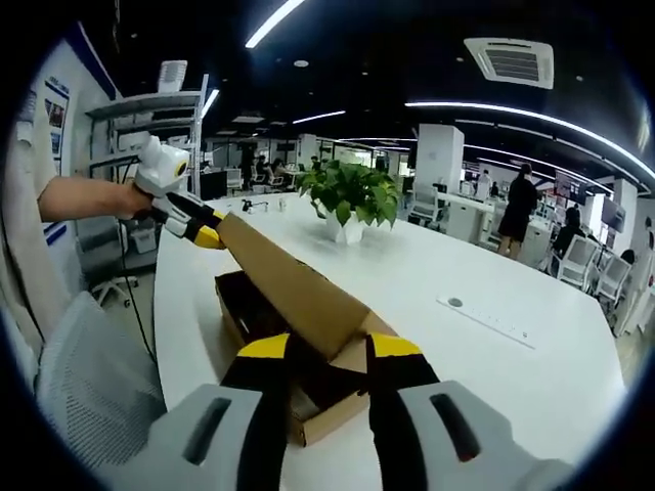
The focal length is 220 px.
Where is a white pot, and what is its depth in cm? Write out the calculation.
Pixel: (349, 234)
Opposite edges: (328, 228), (363, 228)
Size in pixels = 363 - 328 = 35 px
Actual size ≈ 13.2 cm
Distance = focal length * actual size / size in pixels = 220 * 13.2 / 35 = 83.0 cm
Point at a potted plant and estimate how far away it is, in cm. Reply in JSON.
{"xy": [353, 194], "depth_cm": 67.3}
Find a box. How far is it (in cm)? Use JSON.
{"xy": [312, 314], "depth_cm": 12.4}
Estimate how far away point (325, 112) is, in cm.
497.5
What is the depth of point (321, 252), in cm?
69.8
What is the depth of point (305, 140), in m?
5.580
